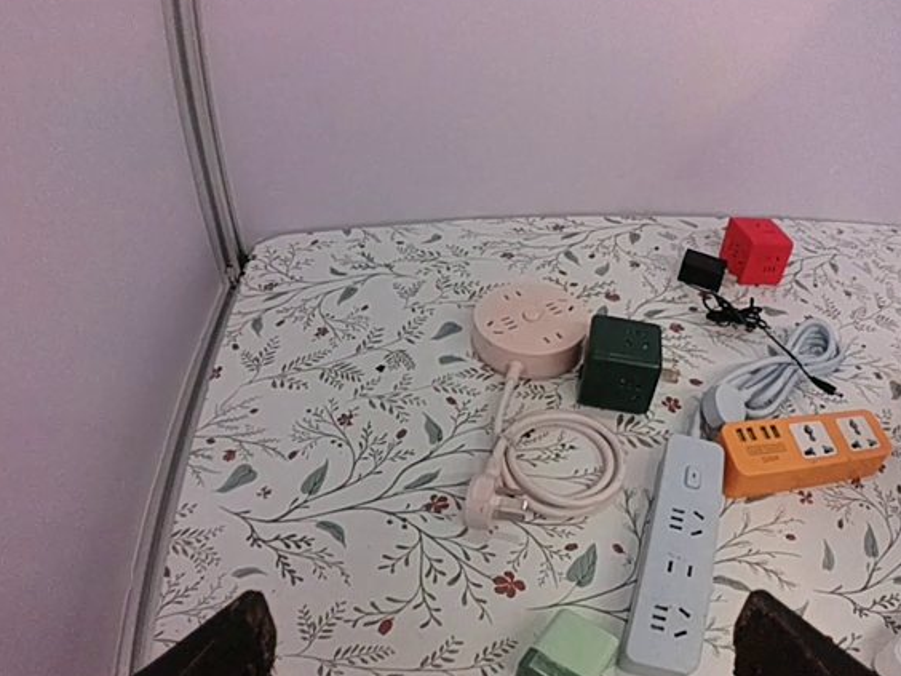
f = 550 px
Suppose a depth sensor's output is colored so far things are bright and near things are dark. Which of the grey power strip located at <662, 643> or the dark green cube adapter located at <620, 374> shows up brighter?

the dark green cube adapter

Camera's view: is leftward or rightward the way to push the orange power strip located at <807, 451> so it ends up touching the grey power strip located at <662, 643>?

leftward

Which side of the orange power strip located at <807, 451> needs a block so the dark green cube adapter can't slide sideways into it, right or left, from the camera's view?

left

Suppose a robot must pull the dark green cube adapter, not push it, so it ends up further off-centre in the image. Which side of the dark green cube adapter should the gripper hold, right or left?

right

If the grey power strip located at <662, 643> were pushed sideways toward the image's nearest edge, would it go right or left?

right

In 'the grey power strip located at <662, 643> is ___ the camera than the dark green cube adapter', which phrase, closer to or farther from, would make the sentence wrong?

farther from

